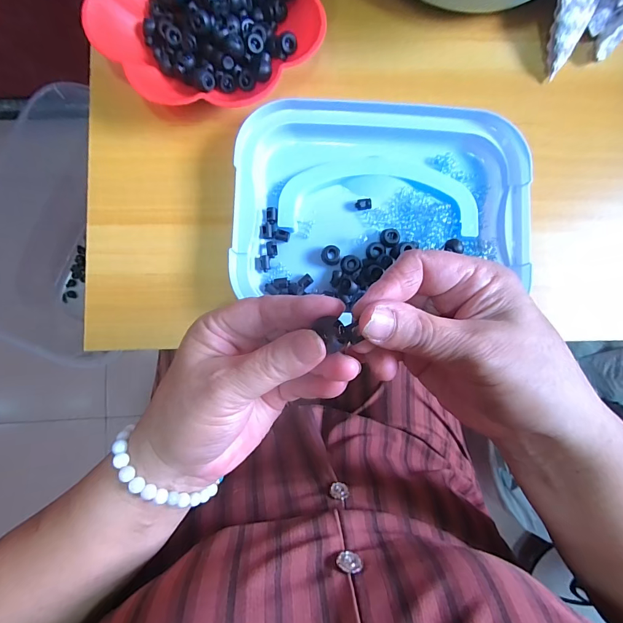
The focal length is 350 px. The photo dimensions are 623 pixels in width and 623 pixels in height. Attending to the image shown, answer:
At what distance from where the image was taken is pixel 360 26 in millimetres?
367

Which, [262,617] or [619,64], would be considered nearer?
[262,617]

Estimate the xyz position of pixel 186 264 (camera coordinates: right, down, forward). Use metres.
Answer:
(-0.119, -0.045, 0.333)

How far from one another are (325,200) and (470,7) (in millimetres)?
265

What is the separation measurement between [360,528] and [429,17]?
0.49 m

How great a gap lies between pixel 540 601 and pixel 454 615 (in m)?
0.05

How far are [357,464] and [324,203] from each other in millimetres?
245

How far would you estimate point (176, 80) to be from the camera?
1.117 feet

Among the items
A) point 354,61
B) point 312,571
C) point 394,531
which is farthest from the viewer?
point 354,61

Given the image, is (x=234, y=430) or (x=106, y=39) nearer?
(x=234, y=430)

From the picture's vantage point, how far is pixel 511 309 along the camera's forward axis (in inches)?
6.42

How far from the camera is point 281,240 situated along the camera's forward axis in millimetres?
326

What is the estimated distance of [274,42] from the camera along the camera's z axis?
1.082 ft

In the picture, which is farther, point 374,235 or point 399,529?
point 374,235

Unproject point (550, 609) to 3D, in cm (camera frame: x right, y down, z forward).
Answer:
(12.1, 15.1, 17.7)

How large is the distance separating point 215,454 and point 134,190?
274 mm

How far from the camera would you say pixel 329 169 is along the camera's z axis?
0.34m

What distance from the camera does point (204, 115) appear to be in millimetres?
349

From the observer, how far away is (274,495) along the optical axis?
0.27 meters

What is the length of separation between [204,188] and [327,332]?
24.0cm

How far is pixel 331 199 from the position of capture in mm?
336

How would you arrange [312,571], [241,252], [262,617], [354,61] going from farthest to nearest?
1. [354,61]
2. [241,252]
3. [312,571]
4. [262,617]

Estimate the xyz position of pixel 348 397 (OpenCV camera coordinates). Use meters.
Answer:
(0.045, 0.105, 0.427)
